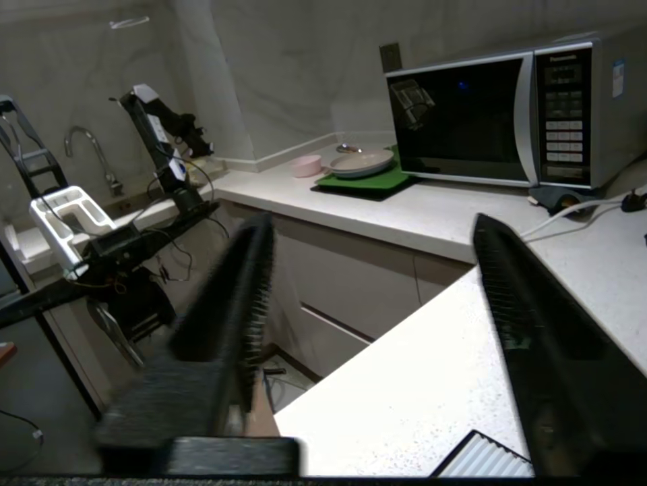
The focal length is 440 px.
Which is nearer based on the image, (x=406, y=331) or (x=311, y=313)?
(x=406, y=331)

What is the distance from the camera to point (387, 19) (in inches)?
55.93

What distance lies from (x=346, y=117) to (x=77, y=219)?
103.7 centimetres

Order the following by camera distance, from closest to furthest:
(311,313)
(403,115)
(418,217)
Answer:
(418,217) < (403,115) < (311,313)

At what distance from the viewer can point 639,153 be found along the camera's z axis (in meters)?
0.90

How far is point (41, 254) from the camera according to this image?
1323 mm

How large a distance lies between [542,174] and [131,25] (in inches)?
68.95

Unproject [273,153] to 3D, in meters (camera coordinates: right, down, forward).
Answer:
(-0.189, -0.341, 1.704)

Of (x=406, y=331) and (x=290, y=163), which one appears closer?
(x=406, y=331)

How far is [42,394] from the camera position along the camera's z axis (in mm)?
1388

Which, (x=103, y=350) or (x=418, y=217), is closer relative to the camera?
(x=418, y=217)

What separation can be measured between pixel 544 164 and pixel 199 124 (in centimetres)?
148.5

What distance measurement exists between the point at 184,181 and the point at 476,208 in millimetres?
912

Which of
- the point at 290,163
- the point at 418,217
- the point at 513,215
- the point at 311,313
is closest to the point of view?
the point at 513,215

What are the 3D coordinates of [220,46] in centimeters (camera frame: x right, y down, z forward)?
(-35.1, -67.1, 152.1)

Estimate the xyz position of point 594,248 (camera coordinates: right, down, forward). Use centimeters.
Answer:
(42.7, 0.9, 67.4)

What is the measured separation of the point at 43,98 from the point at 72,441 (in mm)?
1255

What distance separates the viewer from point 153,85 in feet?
6.36

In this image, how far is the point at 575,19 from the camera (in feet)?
3.30

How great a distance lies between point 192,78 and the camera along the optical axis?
179.7cm

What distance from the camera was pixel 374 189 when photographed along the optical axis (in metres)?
1.12

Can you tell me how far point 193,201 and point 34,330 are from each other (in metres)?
0.61

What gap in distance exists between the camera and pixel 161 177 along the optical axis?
139.1cm
